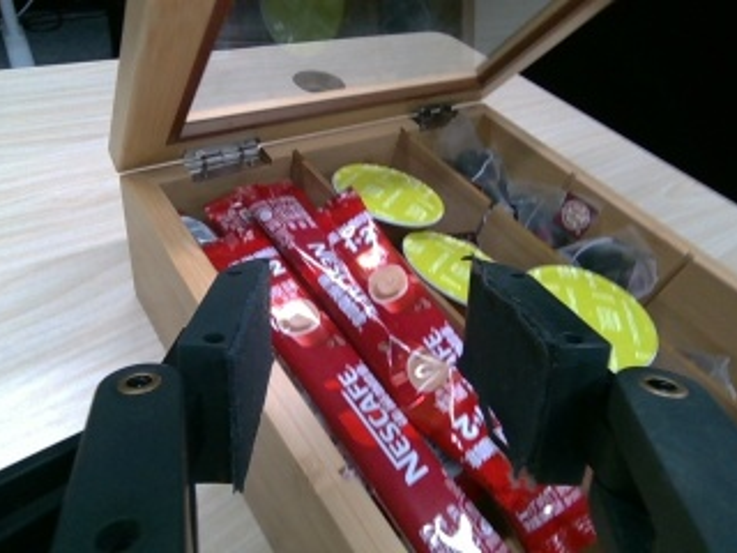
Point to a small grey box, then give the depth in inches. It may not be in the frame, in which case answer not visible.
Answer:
not visible
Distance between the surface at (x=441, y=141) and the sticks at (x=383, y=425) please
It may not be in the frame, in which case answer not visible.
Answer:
roughly 6.9 inches
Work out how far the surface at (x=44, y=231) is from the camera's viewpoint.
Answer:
roughly 10.4 inches
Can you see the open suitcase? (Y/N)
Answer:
N
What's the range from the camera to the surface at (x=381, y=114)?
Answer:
roughly 10.6 inches
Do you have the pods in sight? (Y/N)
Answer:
Y
